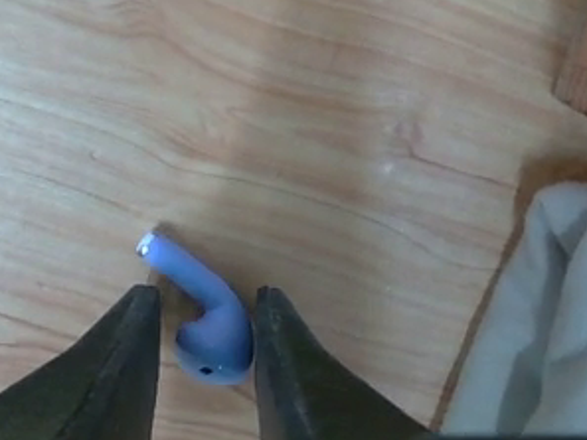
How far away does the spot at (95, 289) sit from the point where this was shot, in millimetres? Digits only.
151
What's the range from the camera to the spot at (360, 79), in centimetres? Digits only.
14.0
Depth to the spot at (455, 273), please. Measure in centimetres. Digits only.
15.3
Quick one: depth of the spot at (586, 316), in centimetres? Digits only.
13.2
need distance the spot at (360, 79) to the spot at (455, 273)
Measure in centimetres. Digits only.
4.3
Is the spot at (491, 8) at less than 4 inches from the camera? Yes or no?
No
